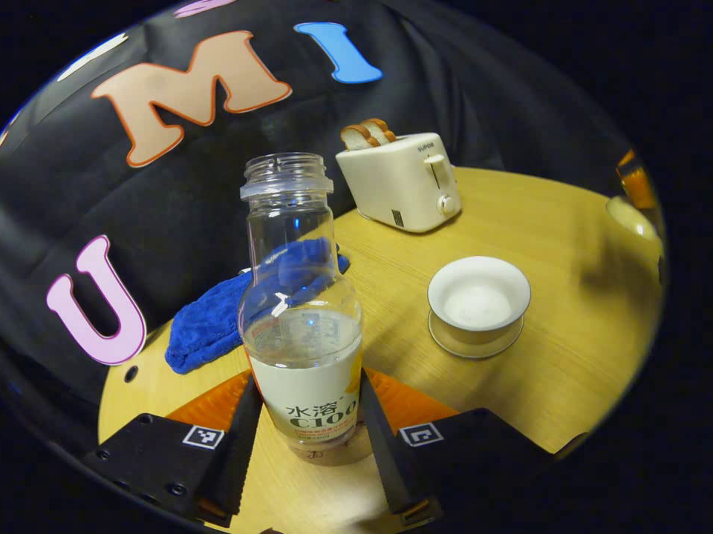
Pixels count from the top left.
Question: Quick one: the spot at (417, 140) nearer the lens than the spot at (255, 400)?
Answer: no

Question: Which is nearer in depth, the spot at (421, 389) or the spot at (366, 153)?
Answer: spot at (421, 389)

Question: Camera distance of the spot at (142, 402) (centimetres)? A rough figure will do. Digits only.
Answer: 19

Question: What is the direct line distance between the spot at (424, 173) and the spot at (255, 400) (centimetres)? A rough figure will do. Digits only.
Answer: 33

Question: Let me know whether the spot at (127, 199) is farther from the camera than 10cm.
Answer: yes

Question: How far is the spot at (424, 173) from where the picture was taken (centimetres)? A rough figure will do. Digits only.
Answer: 30

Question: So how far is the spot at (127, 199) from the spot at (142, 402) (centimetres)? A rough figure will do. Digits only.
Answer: 40

